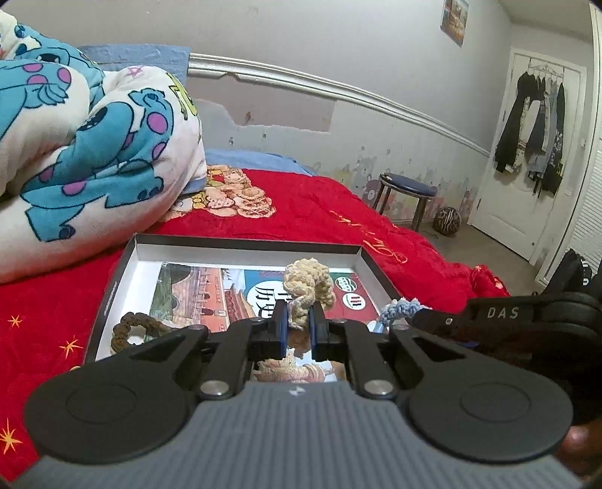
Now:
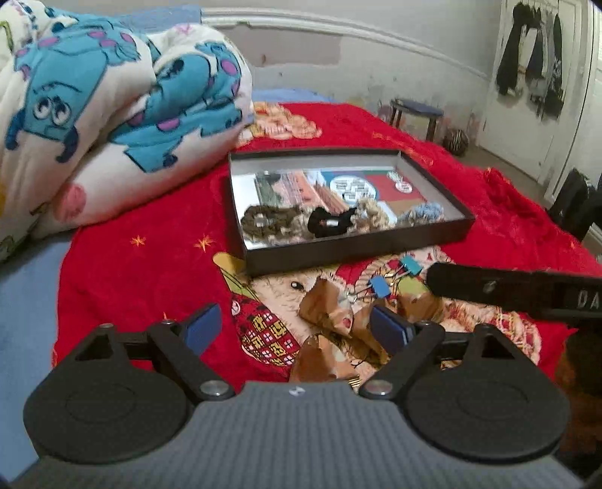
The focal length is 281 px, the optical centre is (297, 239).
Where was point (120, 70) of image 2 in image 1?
[33, 115]
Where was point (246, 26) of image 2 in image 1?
[234, 77]
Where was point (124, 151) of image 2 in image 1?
[26, 211]
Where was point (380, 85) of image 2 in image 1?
[371, 157]
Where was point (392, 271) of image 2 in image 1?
hidden
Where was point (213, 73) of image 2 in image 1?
[134, 129]
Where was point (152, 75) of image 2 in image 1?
[76, 123]
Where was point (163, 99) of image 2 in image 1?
[73, 155]
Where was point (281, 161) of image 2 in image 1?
[197, 250]
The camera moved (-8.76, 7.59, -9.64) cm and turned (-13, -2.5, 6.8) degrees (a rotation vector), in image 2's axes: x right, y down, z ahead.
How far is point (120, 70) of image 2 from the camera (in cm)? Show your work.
In image 1: (33, 115)
Lens distortion: too large to triangulate
Estimated depth ≈ 27.5 cm
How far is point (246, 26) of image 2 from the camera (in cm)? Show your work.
In image 1: (234, 77)
Lens distortion: too large to triangulate
Estimated depth ≈ 91.7 cm
